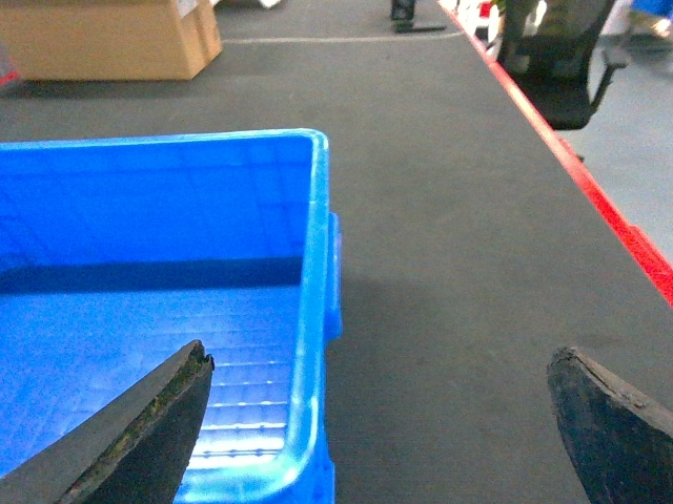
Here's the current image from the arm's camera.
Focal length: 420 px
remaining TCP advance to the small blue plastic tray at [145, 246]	34.4 centimeters
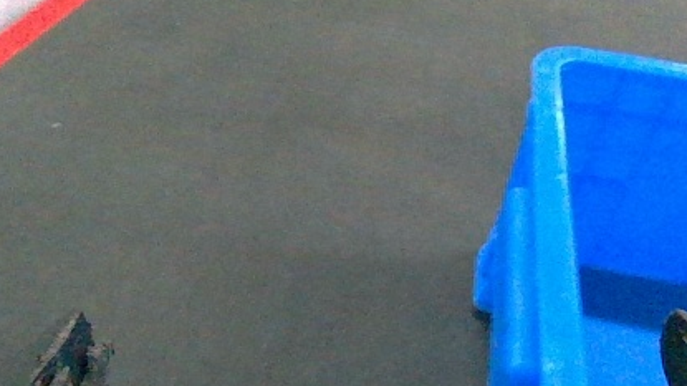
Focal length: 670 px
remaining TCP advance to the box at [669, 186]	27.4 centimeters
